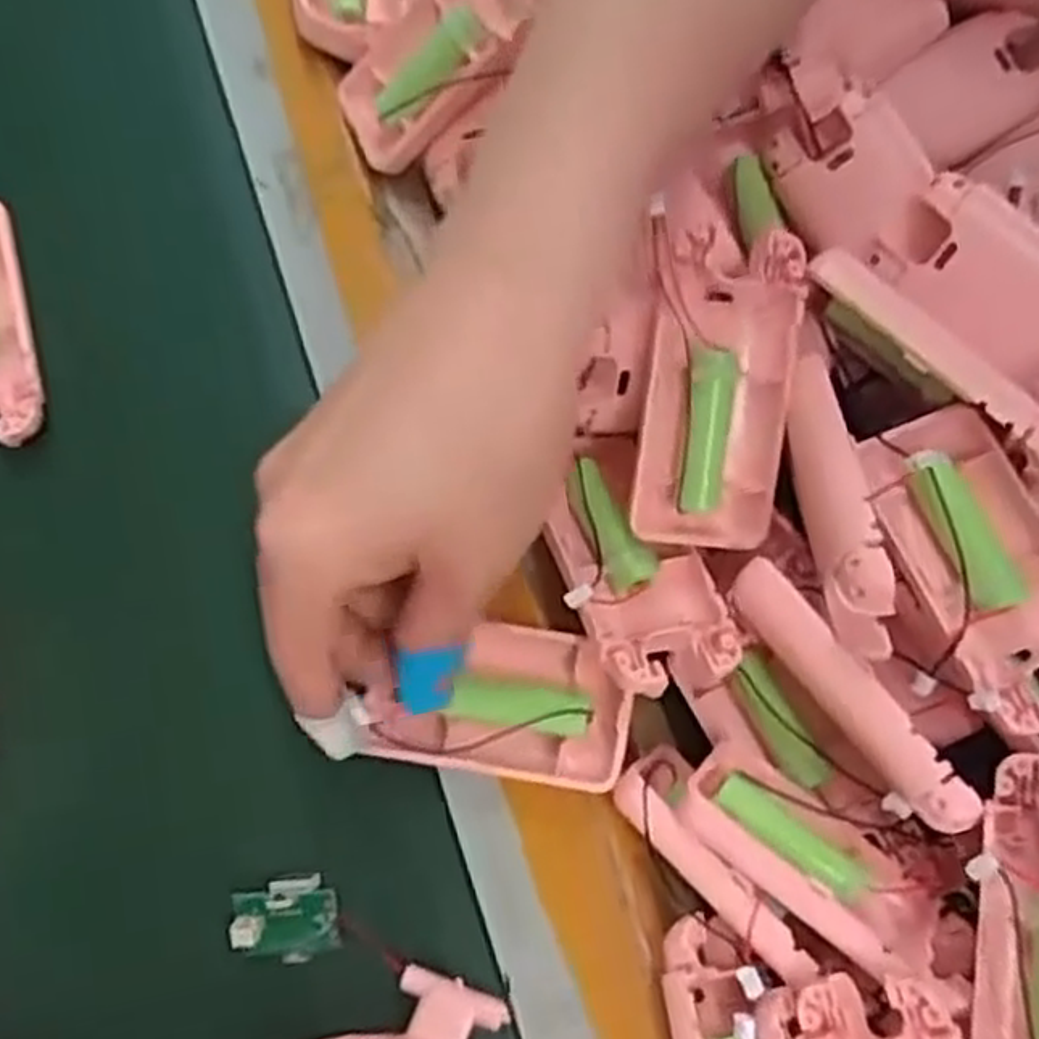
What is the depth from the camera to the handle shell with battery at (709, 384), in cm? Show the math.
Edges: (699, 174), (669, 545)
True span parallel to the image plane ≈ 11.2 cm
Apparent span = √((699 - 669)² + (545 - 174)²) = 372 px
Focal length ≈ 1120 px
Distance = focal length · true span / apparent span = 1120 · 11.2 / 372 = 33.7 cm
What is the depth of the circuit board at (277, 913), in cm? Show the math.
Edges: (227, 924), (341, 924)
True span parallel to the image plane ≈ 3.4 cm
Apparent span = 341 - 227 = 114 px
Distance = focal length · true span / apparent span = 1120 · 3.4 / 114 = 33.4 cm
